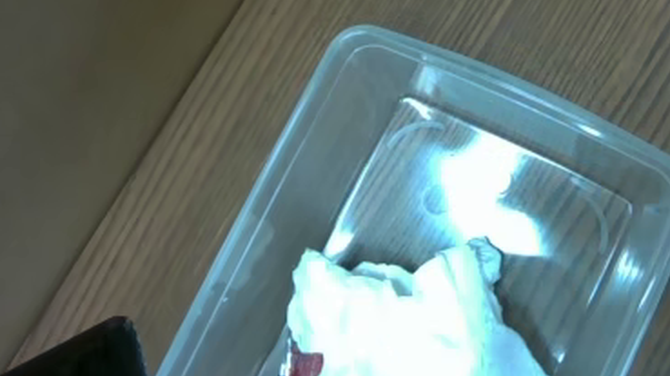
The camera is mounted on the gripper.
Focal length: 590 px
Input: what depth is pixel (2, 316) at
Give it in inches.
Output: approx. 17.0 in
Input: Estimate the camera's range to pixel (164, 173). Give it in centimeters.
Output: approx. 43.7 cm
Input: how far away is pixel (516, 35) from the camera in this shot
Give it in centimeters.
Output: approx. 35.6 cm
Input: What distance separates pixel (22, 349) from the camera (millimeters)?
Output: approx. 463 mm
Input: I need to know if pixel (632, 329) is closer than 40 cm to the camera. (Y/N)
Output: Y
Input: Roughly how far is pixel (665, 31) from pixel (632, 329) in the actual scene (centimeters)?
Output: approx. 19.4 cm
